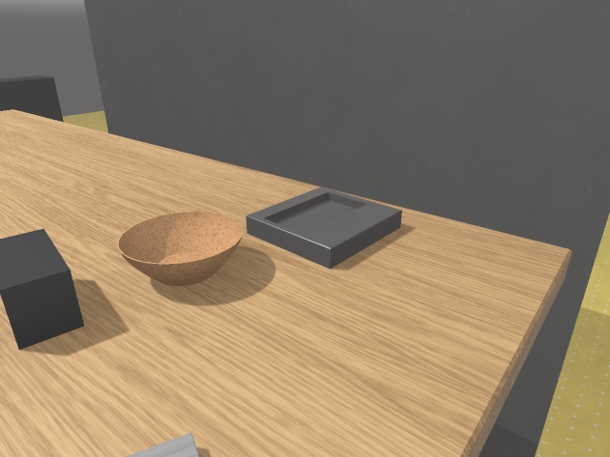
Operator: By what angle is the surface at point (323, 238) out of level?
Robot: 0 deg.
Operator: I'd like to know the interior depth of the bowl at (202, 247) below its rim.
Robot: 2.6 centimeters.
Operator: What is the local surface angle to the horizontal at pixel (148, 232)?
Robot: 59 deg.
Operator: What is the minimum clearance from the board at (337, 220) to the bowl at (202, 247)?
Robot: 3.1 centimeters.
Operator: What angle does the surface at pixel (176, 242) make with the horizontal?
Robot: 49 deg.
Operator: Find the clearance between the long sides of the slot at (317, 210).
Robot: 4.6 centimeters.
